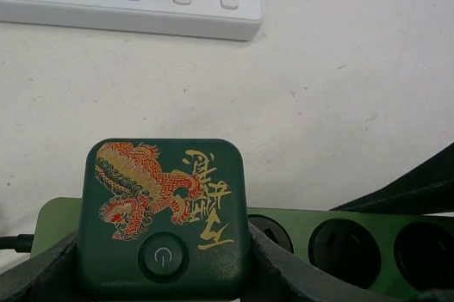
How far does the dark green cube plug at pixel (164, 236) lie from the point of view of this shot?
Depth: 4.1 in.
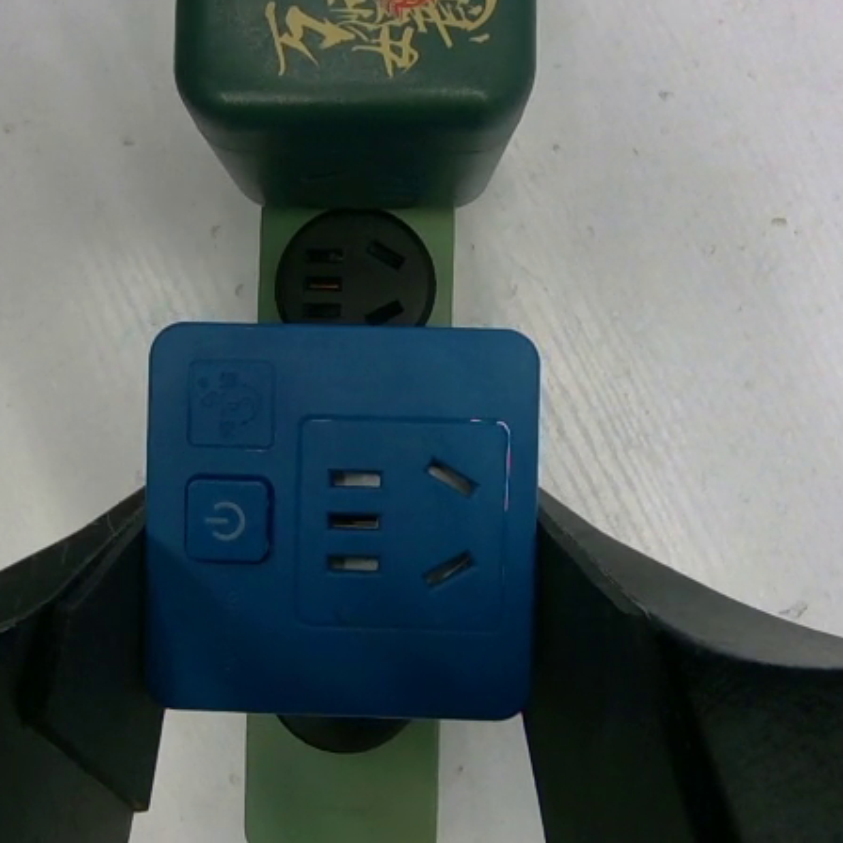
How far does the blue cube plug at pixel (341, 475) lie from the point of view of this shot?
Depth: 4.4 in.
